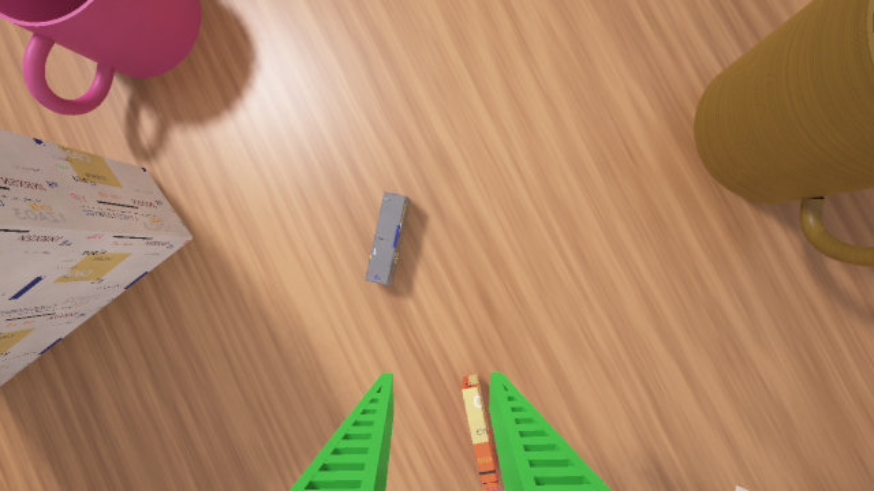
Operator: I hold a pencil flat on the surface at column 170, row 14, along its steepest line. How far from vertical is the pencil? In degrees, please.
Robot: 2°.
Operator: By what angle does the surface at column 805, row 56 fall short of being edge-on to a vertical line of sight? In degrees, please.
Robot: 1°.
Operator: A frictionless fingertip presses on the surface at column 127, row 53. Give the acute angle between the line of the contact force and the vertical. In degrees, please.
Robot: 88°.
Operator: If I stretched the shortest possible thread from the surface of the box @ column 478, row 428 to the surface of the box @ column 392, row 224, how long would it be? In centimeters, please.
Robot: 8 centimetres.
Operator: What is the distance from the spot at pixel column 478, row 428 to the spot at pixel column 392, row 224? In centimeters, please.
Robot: 13 centimetres.
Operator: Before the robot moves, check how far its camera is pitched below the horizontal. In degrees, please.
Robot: 85°.
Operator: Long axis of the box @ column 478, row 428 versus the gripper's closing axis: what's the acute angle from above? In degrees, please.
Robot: 79°.
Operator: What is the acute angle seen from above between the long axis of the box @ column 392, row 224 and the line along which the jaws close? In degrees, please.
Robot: 77°.
